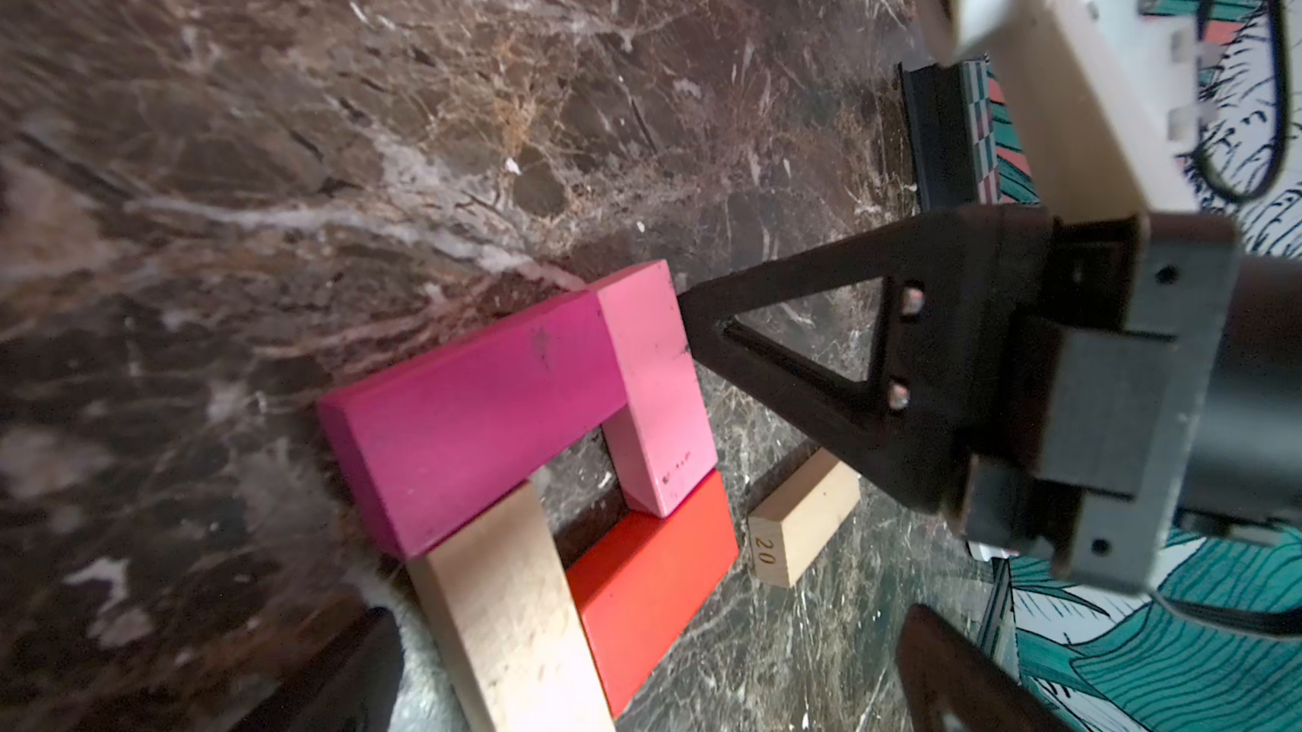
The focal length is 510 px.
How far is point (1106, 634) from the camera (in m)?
0.553
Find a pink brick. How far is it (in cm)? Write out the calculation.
Pixel: (658, 434)
Edge pixels: (616, 274), (677, 505)
Size in pixels = sqrt((677 - 616)^2 + (505 - 274)^2) = 239 px
Physical size ≈ 6.2 cm
Distance = focal length * physical size / size in pixels = 510 * 6.2 / 239 = 13.2 cm
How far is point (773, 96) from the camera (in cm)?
22.9
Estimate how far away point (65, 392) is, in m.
0.070
